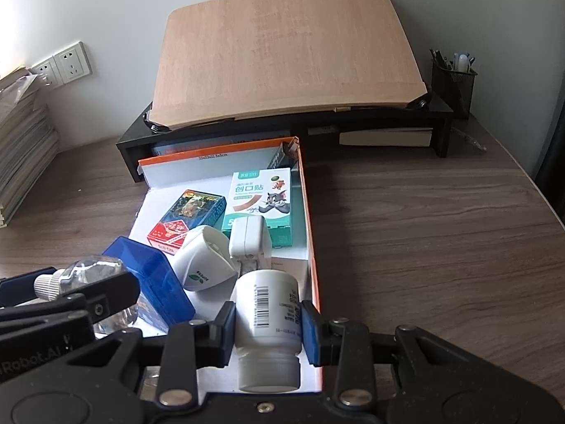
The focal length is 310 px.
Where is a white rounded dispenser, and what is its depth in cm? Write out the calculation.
Pixel: (204, 263)
Endpoints: (189, 231), (215, 285)
Size in the image = √((215 − 189)² + (285 − 231)²) = 60 px
Physical size ≈ 5.4 cm
Depth = focal length × physical size ÷ size in the image = 310 × 5.4 ÷ 60 = 27.9 cm
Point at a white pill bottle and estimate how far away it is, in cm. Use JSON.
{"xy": [268, 313], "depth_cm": 12.5}
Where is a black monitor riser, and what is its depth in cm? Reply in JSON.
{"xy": [132, 147], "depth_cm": 41.2}
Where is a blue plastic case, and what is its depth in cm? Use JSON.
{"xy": [152, 276], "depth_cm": 21.1}
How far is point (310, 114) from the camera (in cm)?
35.9
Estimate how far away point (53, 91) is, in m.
0.53
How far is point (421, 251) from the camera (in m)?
0.28
